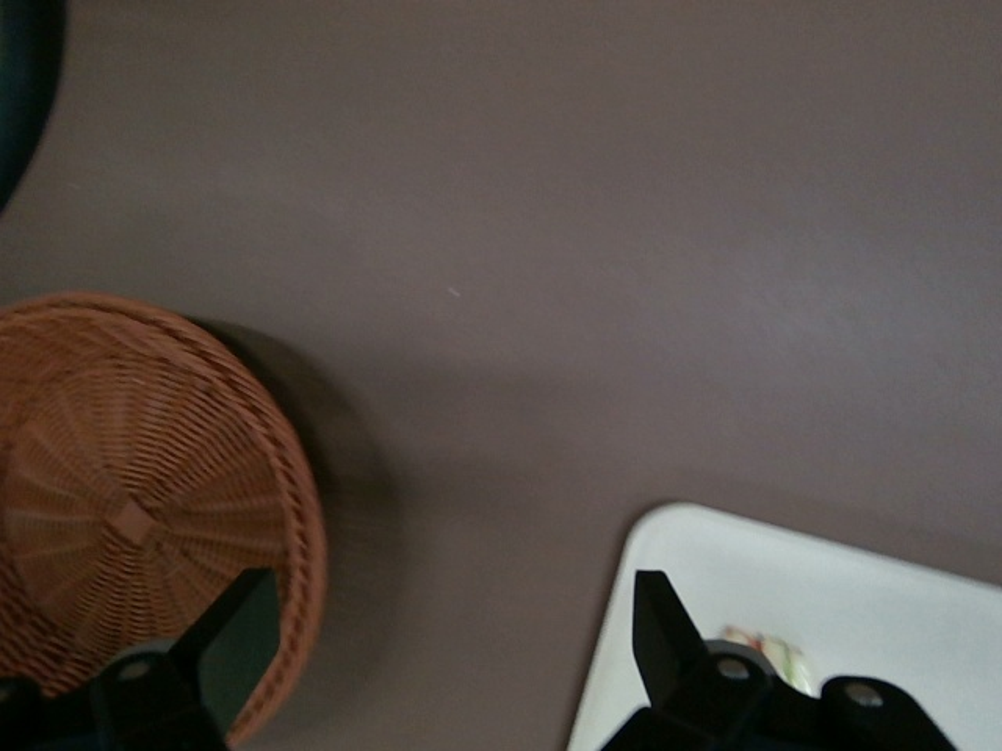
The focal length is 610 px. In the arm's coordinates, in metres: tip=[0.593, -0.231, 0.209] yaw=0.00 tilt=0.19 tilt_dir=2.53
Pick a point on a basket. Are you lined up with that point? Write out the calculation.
Basket: at (126, 499)
Spot straight below the gripper: (535, 450)
Offset right in the image ≈ -0.269 m
Offset up in the image ≈ -0.036 m
Image right, in the arm's axes = (cos(yaw), sin(yaw)) = (cos(0.00), sin(0.00)) = (1.000, 0.000)
Image up, in the arm's axes = (-sin(yaw), cos(yaw)) = (0.000, 1.000)
Move = offset right * image right + offset up * image up = -0.269 * (1.000, 0.000) + (-0.036) * (0.000, 1.000) = (-0.269, -0.036) m
Target = tip + move = (0.593, -0.231) + (-0.269, -0.036) = (0.324, -0.267) m
Length of the move = sqrt((-0.269)^2 + (-0.036)^2) = 0.271 m
Lined up (within 0.02 m)? 0.271 >= 0.02, so no
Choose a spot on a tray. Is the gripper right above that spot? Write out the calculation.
Tray: at (846, 610)
Spot straight below the gripper: (535, 450)
Offset right in the image ≈ 0.177 m
Offset up in the image ≈ -0.090 m
Image right, in the arm's axes = (cos(yaw), sin(yaw)) = (cos(0.00), sin(0.00)) = (1.000, 0.000)
Image up, in the arm's axes = (-sin(yaw), cos(yaw)) = (0.000, 1.000)
Move = offset right * image right + offset up * image up = 0.177 * (1.000, 0.000) + (-0.090) * (0.000, 1.000) = (0.177, -0.090) m
Target = tip + move = (0.593, -0.231) + (0.177, -0.090) = (0.770, -0.321) m
Length of the move = sqrt(0.177^2 + (-0.090)^2) = 0.199 m
Lined up (within 0.02 m)? 0.199 >= 0.02, so no
